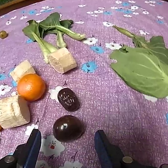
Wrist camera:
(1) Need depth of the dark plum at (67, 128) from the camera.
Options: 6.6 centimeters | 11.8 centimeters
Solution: 11.8 centimeters
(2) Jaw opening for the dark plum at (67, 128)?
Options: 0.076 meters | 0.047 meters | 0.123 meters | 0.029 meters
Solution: 0.029 meters
